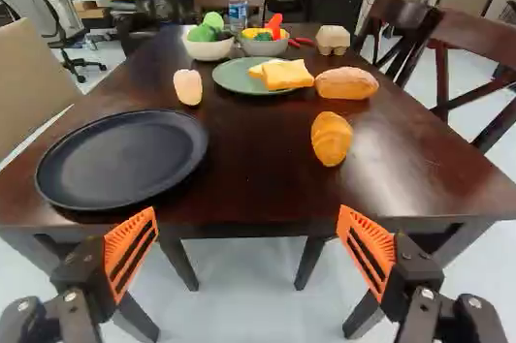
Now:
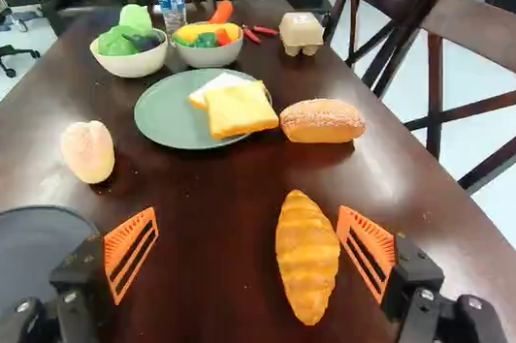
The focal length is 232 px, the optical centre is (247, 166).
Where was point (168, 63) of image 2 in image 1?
[229, 56]
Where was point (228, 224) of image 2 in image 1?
[278, 129]
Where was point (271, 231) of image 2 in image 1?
[306, 134]
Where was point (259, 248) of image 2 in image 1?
[298, 140]
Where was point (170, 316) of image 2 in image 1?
[243, 160]
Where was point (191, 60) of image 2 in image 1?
[250, 50]
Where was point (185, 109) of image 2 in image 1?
[246, 76]
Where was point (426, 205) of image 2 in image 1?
[418, 132]
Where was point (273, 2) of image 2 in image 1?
[310, 25]
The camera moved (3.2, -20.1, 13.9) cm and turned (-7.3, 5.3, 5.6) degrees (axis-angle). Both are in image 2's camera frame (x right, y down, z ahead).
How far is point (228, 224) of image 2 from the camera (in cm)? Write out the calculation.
Match in image 1: (278, 129)
Lens distortion: small
With the camera's turn undone = (278, 129) rotated by (7.3, -5.3, -5.6) degrees = (252, 96)
Shift in y = 96 − 224 = -128 px
Pixels from centre = 96 − 166 = -70 px
Depth = (focal length × move down − pixels from centre × move ahead) / shift = (232 × (-20.1) − (-70) × 13.9) / (-128) = (-4663.2 − (-973)) / (-128) = -3690.2 / (-128) = 28.8 cm
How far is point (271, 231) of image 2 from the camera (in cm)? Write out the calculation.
Match in image 1: (306, 134)
Lens distortion: small
With the camera's turn undone = (306, 134) rotated by (7.3, -5.3, -5.6) degrees = (280, 99)
Shift in y = 99 − 231 = -132 px
Pixels from centre = 99 − 166 = -67 px
Depth = (focal length × move down − pixels from centre × move ahead) / shift = (232 × (-20.1) − (-67) × 13.9) / (-132) = (-4663.2 − (-931.3)) / (-132) = -3731.9 / (-132) = 28.3 cm
